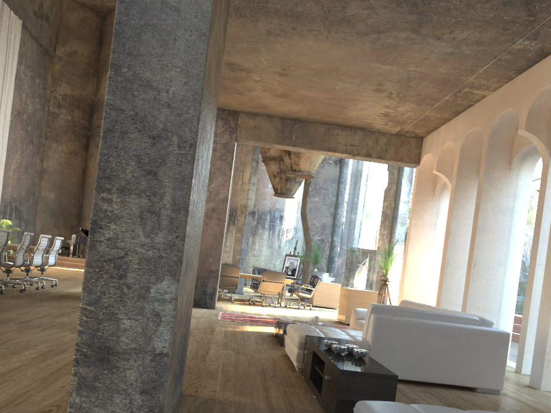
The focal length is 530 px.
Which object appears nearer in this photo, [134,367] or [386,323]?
[134,367]

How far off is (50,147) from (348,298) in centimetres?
1816

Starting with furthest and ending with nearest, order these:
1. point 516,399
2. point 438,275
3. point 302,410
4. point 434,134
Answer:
point 438,275, point 434,134, point 516,399, point 302,410

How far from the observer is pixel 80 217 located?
2486 centimetres

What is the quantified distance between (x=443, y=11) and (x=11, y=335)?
5.46 metres

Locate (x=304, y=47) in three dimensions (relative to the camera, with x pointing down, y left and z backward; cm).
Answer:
(-205, -38, -721)

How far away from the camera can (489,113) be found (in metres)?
7.90

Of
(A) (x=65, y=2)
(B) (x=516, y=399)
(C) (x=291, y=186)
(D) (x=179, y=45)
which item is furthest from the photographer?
(A) (x=65, y=2)

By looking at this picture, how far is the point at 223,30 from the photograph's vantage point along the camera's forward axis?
347 cm

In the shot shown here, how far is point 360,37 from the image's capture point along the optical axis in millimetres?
6714

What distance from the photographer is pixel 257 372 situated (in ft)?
14.8

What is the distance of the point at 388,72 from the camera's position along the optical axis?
25.1 feet

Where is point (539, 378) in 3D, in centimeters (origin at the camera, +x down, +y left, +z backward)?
(183, -284, -546)

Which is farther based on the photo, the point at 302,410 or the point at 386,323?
the point at 386,323

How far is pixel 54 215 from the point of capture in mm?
23647

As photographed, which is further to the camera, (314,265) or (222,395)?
(314,265)

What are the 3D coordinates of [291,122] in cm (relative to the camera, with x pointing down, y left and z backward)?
(-160, -32, -1049)

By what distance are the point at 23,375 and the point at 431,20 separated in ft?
17.6

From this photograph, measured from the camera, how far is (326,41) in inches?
274

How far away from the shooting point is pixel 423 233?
10.5 metres

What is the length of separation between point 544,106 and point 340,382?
5203 mm

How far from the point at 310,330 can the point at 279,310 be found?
674cm

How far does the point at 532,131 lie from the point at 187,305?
5478 mm
